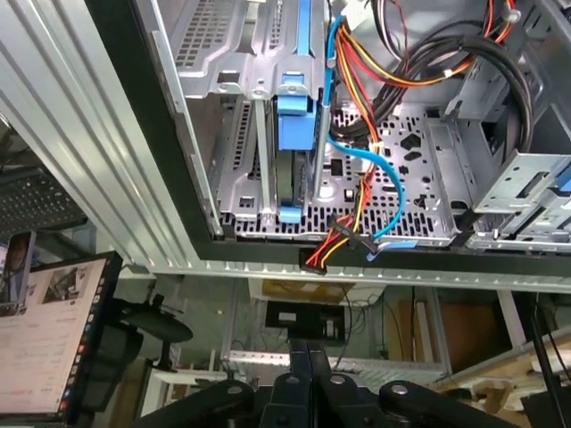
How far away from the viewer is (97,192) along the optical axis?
556 millimetres

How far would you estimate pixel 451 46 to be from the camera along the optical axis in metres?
0.266

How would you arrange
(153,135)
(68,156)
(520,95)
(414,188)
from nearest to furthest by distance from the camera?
(153,135), (520,95), (414,188), (68,156)

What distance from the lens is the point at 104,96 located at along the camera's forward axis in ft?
1.298

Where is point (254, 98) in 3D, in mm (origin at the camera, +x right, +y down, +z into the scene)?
(-16, -66, 191)

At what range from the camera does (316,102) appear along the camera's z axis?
0.204m

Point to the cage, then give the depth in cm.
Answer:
[231, 134], 33.7 cm

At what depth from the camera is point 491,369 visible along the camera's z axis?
2.060m

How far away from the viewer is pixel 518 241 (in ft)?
0.917

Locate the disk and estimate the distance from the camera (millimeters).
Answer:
(293, 169), 247 millimeters

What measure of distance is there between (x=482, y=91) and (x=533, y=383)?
254.3cm

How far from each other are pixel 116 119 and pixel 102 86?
0.155 feet

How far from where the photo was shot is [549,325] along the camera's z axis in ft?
5.068

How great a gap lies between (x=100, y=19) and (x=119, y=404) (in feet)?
13.973

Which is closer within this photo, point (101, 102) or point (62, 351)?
point (101, 102)

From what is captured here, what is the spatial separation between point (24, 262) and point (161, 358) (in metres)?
2.393

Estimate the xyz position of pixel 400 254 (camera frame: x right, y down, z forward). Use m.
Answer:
(0.097, 0.028, 0.294)

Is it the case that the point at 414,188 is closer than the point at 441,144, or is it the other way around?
the point at 414,188

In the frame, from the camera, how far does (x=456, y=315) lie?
9.694 ft
